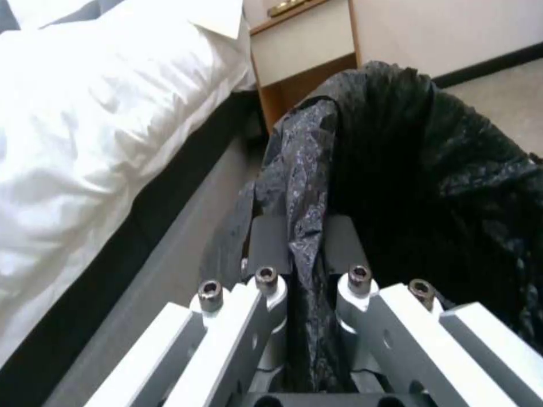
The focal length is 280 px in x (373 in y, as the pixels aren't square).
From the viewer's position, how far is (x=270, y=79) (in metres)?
1.10

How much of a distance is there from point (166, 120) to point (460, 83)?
1260mm

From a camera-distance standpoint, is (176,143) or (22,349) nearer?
(22,349)

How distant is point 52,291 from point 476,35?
1.53 meters

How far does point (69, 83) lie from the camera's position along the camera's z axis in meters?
0.45

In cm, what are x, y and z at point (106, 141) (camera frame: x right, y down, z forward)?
(-28.2, -7.9, 47.9)

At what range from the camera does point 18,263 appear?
0.34 m

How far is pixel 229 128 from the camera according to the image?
3.468 feet

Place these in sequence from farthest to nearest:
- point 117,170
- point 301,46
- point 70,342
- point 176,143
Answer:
1. point 301,46
2. point 176,143
3. point 117,170
4. point 70,342

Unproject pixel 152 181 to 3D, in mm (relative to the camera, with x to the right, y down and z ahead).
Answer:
(-263, -37, 617)

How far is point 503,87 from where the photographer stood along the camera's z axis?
3.515 feet

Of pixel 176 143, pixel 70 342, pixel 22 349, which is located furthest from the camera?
pixel 176 143

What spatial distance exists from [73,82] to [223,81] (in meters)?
0.49

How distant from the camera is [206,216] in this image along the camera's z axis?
798 millimetres

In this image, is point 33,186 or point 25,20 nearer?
point 33,186

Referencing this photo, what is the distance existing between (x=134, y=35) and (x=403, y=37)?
1.11 m

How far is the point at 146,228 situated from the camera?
600 millimetres

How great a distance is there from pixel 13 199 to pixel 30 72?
0.16m

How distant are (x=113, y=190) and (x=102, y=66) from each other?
7.20 inches

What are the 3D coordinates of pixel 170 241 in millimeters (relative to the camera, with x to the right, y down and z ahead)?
(-236, 66, 656)

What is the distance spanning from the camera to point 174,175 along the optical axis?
0.70 metres

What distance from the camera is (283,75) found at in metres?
1.09
